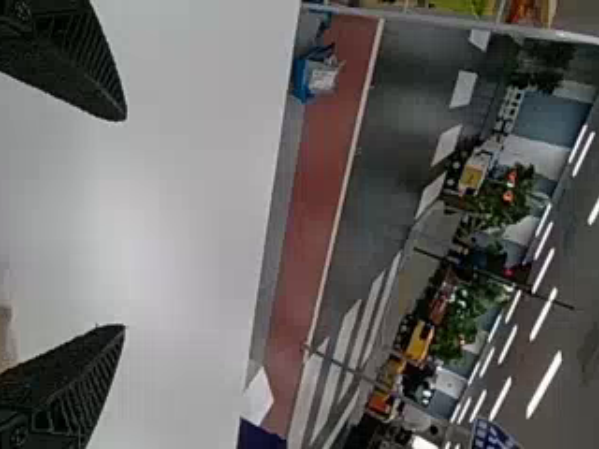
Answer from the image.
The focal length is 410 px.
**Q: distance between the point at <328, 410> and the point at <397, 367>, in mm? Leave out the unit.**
3338

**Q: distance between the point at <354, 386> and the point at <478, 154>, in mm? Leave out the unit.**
5705

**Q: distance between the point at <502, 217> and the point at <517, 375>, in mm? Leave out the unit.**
3257

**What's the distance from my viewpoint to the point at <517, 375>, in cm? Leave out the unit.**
747.7

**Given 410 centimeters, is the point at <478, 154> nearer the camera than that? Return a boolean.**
False

